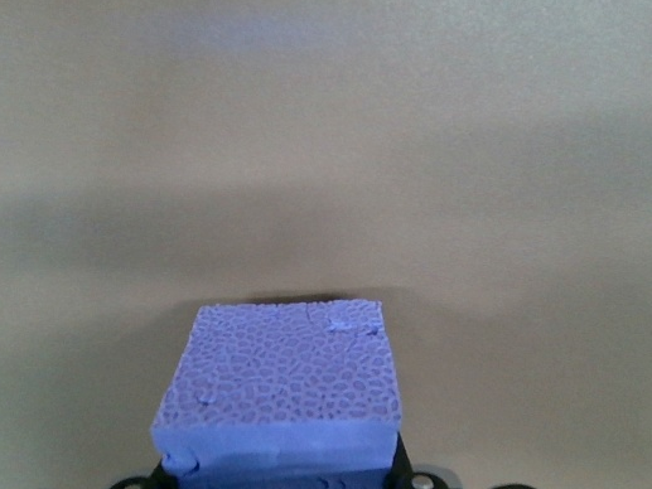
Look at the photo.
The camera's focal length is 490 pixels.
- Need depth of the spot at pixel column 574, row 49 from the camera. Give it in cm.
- 15.5cm
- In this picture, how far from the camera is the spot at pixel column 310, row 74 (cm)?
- 15.6cm
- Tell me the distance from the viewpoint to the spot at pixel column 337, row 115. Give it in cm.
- 16.1cm
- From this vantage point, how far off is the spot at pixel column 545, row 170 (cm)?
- 16.7cm
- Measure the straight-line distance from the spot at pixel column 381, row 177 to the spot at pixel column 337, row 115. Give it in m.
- 0.026m
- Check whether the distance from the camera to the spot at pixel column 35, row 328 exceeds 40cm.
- no
